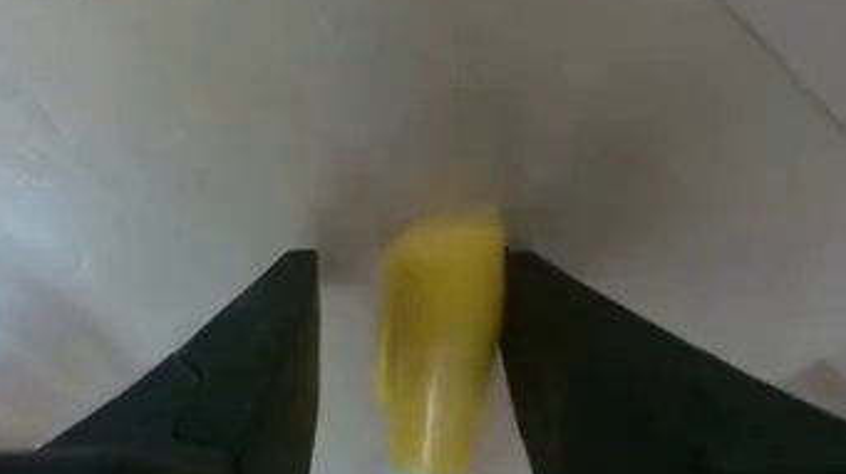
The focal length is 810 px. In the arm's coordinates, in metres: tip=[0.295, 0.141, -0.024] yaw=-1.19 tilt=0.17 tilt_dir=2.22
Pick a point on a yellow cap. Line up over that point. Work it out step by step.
Yellow cap: pixel (447, 254)
Where the gripper would land: (410, 274)
Offset right in the image ≈ 0.005 m
Offset up in the image ≈ 0.012 m
Image right, in the arm's axes = (cos(yaw), sin(yaw)) = (cos(-1.19), sin(-1.19)) = (0.372, -0.928)
Image up, in the arm's axes = (-sin(yaw), cos(yaw)) = (0.928, 0.372)
Move = offset right · image right + offset up · image up = 0.005 · (0.372, -0.928) + 0.012 · (0.928, 0.372) = (0.013, 0.000) m
Target = tip + move = (0.295, 0.141) + (0.013, 0.000) = (0.308, 0.141) m
Length of the move = √(0.013² + 0.000²) = 0.013 m
Lined up to begin with (within 0.02 m)? 0.013 < 0.02, so yes
